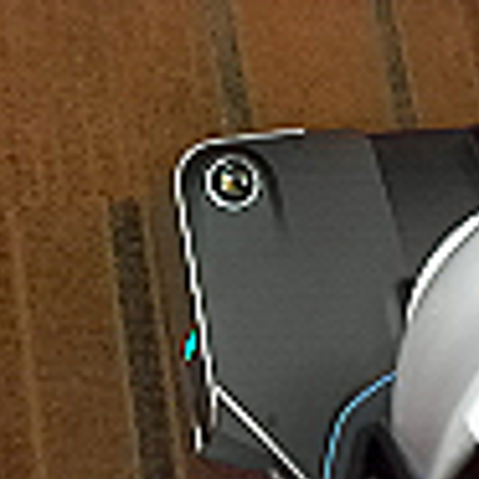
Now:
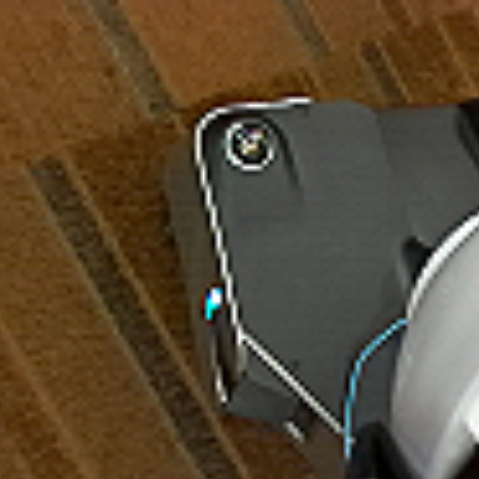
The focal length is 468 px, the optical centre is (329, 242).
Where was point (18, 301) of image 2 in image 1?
[49, 324]
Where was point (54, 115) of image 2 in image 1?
[149, 163]
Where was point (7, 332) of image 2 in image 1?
[29, 352]
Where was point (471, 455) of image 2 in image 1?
on the gripper
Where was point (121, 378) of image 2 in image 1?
[113, 432]
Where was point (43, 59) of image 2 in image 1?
[158, 110]
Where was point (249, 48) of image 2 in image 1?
hidden
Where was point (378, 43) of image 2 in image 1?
hidden
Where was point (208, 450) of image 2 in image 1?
out of view
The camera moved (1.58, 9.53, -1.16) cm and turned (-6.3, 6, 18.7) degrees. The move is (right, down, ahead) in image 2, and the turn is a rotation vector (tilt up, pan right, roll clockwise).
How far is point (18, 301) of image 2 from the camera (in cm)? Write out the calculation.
Same point in image 1: (49, 324)
Lens distortion: small
With the camera's turn undone = (49, 324) rotated by (6.3, -6, -18.7) degrees = (22, 373)
Disparity in y = 373 - 301 = 72 px
Pixels from centre = 373 - 242 = 131 px
Depth = (focal length · move down - pixels from centre · move ahead) / disparity = (468 · 9.53 - 131 · (-1.16)) / 72 = (4460.04 - (-151.96)) / 72 = 4612 / 72 = 64.1 cm
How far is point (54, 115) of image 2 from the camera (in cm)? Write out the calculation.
Same point in image 1: (149, 163)
Lens distortion: small
With the camera's turn undone = (149, 163) rotated by (6.3, -6, -18.7) degrees = (61, 180)
Disparity in y = 180 - 115 = 65 px
Pixels from centre = 180 - 242 = -62 px
Depth = (focal length · move down - pixels from centre · move ahead) / disparity = (468 · 9.53 - (-62) · (-1.16)) / 65 = (4460.04 - 71.92) / 65 = 4388.12 / 65 = 67.5 cm
